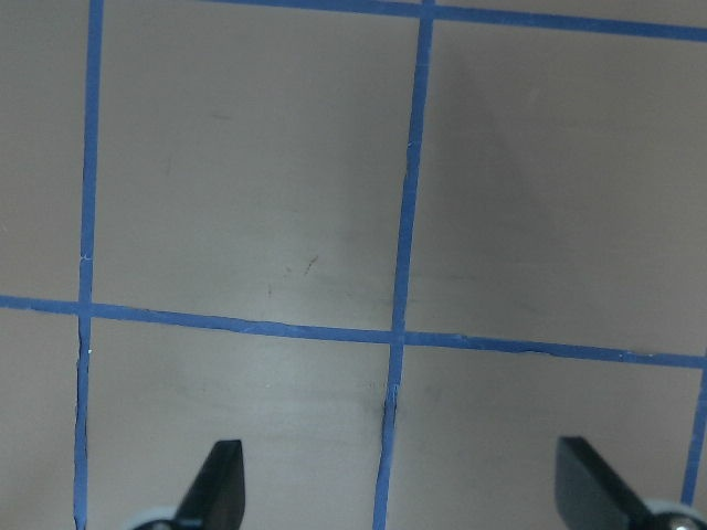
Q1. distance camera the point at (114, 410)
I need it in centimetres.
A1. The depth is 40.2 centimetres.

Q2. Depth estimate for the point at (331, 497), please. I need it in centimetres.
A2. It's about 40.7 centimetres away.

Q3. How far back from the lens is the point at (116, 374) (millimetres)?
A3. 399 millimetres, roughly.

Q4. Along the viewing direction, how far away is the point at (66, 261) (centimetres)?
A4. The point at (66, 261) sits about 39.0 centimetres away.

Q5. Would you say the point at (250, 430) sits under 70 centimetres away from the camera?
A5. Yes.

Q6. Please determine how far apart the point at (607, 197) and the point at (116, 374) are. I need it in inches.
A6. Around 15.7 inches, point to point.

